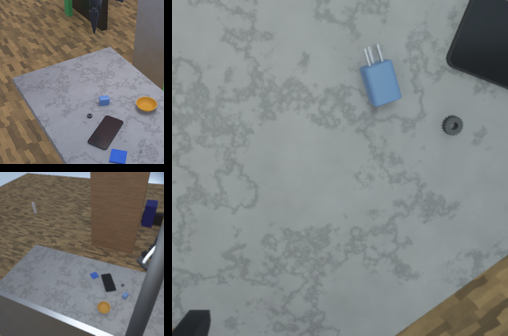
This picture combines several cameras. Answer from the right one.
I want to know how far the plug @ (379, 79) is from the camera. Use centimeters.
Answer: ~38.3 cm.
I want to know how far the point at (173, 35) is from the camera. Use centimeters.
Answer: ~38.1 cm.
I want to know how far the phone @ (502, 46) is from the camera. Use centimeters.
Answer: ~41.7 cm.
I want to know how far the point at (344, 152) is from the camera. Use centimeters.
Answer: ~43.6 cm.
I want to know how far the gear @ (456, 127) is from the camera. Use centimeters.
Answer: ~43.7 cm.
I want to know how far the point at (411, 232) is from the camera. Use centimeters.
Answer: ~47.4 cm.
